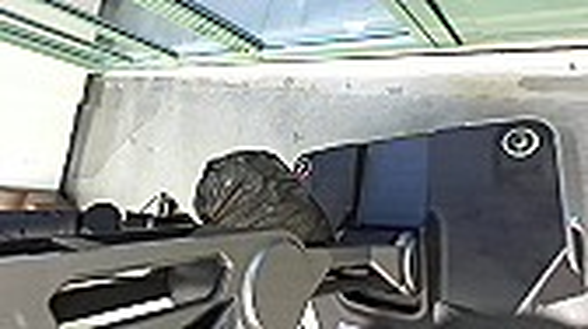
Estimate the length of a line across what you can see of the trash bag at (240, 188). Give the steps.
Actual span ~ 23.2 cm
Endpoints: (201, 181), (314, 201)
Span in the image = sqrt((314 - 201)**2 + (201 - 181)**2) = 115 px
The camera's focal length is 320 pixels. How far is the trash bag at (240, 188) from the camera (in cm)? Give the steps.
Depth = focal length * actual span / span in the image = 320 * 23.2 / 115 = 64.6 cm
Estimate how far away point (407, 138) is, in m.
0.733
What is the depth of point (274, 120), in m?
1.486
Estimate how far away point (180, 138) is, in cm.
210.2
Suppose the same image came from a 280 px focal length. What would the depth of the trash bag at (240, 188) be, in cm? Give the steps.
Depth = focal length * actual span / span in the image = 280 * 23.2 / 115 = 56.5 cm
